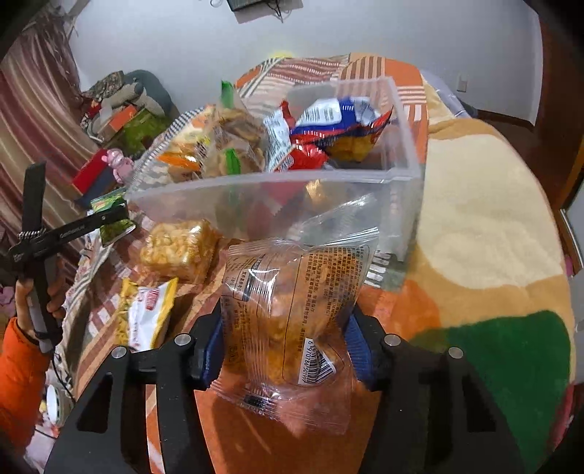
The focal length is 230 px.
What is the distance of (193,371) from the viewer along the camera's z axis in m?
0.064

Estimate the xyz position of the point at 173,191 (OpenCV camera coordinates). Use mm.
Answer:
(-83, -38, 150)

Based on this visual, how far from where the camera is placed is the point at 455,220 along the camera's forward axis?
13.8cm

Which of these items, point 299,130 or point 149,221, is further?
point 149,221

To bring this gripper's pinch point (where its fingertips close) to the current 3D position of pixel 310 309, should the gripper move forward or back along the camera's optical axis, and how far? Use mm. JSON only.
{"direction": "back", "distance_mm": 40}

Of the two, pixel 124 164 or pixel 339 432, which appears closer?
pixel 339 432

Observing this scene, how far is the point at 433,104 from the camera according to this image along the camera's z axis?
1.067 ft

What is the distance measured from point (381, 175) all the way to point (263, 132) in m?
0.111

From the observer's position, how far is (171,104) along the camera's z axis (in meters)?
1.336

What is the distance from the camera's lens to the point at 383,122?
0.141 m

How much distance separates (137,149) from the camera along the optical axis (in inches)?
47.93

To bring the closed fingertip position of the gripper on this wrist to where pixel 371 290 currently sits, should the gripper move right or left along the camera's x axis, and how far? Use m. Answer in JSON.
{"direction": "right", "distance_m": 0.054}

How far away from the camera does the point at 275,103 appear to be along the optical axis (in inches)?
17.99

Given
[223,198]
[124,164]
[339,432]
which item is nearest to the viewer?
[339,432]

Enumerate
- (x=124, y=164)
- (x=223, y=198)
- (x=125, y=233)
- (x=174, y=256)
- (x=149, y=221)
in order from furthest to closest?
(x=124, y=164) > (x=149, y=221) > (x=125, y=233) > (x=174, y=256) > (x=223, y=198)

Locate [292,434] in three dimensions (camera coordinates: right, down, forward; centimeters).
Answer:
(0.4, 10.5, 9.0)

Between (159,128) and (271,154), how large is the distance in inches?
65.99

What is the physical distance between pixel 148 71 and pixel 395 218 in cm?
195.9

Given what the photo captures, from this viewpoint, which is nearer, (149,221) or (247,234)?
(247,234)

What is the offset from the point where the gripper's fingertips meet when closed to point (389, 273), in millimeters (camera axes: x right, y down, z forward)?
(68, -16, 10)

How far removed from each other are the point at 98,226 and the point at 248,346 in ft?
0.779

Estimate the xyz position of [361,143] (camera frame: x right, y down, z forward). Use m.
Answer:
(0.060, -0.078, 0.159)

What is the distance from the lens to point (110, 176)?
86.6cm

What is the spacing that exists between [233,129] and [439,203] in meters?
0.170

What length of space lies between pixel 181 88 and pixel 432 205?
1820 mm

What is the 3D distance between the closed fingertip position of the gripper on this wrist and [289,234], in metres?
0.055

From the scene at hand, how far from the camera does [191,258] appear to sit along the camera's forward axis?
0.165 metres
